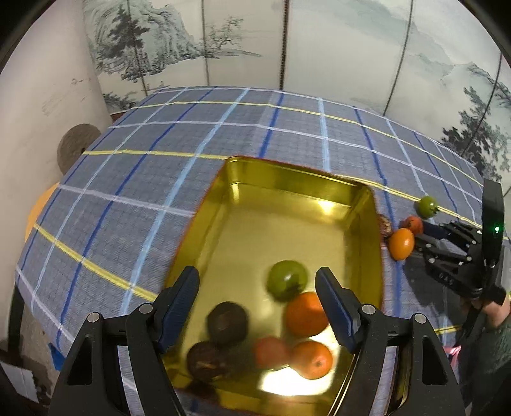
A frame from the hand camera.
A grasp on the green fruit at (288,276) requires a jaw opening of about 1.5 inches.
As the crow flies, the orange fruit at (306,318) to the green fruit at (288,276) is 1.6 inches.
